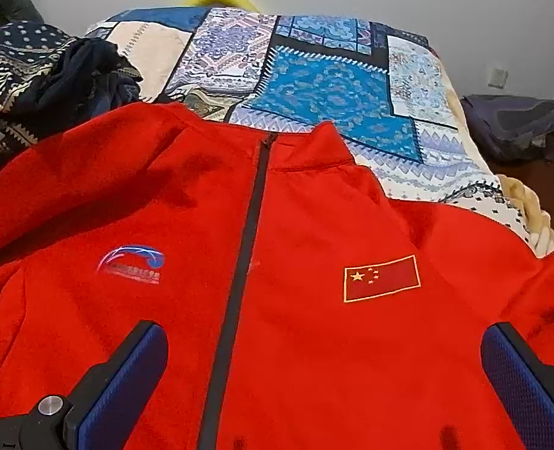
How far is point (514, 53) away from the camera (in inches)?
50.66

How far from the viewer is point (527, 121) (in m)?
1.207

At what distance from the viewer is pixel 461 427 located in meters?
0.164

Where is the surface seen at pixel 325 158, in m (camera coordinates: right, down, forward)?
(0.052, -0.073, 0.401)

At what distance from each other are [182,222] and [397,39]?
62.3 cm

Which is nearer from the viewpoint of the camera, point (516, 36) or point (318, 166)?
point (318, 166)

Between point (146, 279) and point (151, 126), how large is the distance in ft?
0.478

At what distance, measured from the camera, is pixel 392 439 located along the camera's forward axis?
0.169m

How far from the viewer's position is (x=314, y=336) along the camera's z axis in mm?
241

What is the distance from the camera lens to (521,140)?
47.89 inches

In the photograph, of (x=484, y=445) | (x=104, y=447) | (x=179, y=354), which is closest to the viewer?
(x=104, y=447)

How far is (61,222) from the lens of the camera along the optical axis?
1.039 feet

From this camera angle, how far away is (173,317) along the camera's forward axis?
0.264 metres

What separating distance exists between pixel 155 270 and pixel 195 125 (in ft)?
0.534

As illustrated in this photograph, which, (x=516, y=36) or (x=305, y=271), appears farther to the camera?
(x=516, y=36)

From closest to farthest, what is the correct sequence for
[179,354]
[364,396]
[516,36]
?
[364,396] < [179,354] < [516,36]

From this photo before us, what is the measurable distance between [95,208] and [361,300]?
25.4 centimetres

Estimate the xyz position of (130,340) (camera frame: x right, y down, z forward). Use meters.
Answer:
(-0.043, 0.033, 0.098)

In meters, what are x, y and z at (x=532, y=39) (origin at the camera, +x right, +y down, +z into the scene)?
(1.112, -0.838, 1.219)

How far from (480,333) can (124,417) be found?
0.212 metres

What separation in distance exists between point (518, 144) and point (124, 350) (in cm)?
153.3

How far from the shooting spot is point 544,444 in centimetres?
5.9

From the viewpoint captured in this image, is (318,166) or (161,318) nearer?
(161,318)
